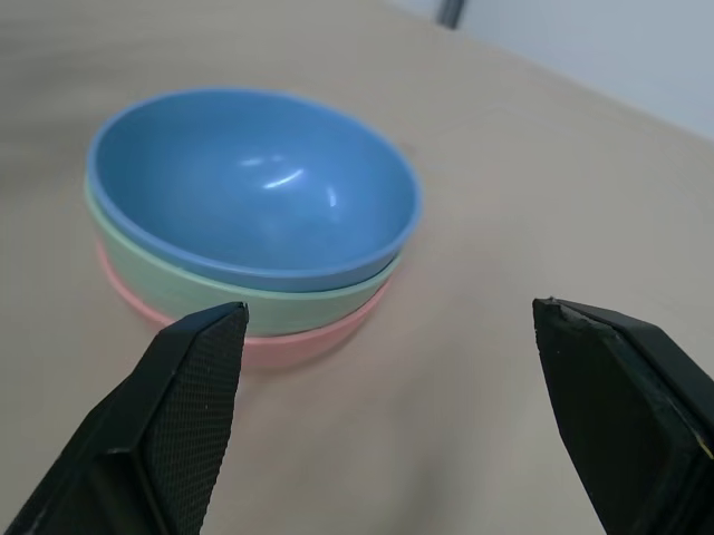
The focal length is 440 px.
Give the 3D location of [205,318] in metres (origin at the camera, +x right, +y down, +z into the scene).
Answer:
(-0.028, 0.010, 0.085)

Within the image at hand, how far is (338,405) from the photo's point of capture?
216 millimetres

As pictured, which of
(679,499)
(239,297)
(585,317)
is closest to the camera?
(679,499)

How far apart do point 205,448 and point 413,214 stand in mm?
160

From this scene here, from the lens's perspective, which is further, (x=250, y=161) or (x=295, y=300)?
(x=250, y=161)

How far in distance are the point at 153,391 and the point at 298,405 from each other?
6.12 inches

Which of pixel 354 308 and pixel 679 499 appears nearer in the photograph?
pixel 679 499

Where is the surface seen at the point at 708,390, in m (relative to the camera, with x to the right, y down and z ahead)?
(0.050, 0.017, 0.061)

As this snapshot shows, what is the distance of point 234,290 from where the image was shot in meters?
0.162

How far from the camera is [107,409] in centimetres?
6.1

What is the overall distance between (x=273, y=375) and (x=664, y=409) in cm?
18.1

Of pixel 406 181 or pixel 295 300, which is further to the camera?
pixel 406 181

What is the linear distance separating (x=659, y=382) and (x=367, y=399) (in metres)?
0.169

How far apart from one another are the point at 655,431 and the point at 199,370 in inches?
2.72

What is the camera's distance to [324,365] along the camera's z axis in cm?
22.9

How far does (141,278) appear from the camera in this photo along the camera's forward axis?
17.3 cm

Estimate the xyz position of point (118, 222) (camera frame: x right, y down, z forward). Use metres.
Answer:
(-0.088, -0.017, 0.165)

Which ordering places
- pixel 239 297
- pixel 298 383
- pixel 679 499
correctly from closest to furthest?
1. pixel 679 499
2. pixel 239 297
3. pixel 298 383

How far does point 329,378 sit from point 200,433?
15.6 cm

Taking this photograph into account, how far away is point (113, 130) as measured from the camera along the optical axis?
0.652 ft

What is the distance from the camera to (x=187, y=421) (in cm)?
6.8

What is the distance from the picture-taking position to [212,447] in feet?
0.256

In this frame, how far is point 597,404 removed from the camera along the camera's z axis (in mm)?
74
